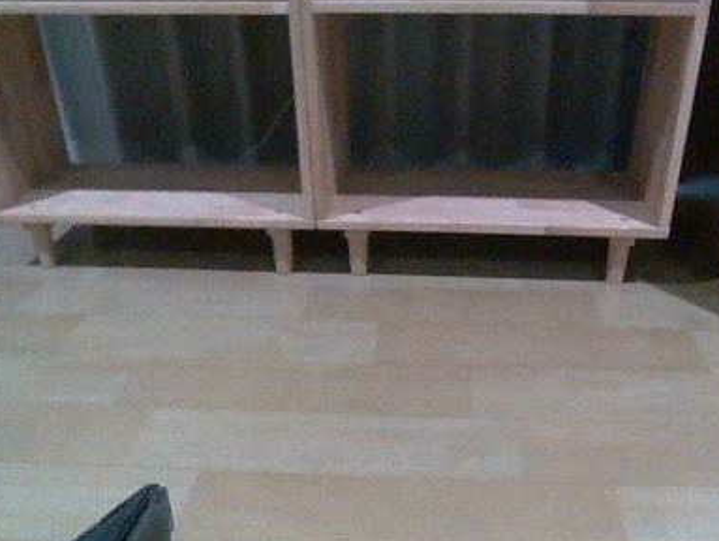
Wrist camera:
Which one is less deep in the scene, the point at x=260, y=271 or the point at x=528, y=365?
Going with the point at x=528, y=365.
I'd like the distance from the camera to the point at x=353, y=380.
The camera is 1035mm from the point at x=353, y=380.
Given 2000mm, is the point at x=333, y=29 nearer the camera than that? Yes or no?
Yes.
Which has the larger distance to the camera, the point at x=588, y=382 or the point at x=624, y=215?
The more distant is the point at x=624, y=215.
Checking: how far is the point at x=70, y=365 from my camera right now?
1091mm from the camera.
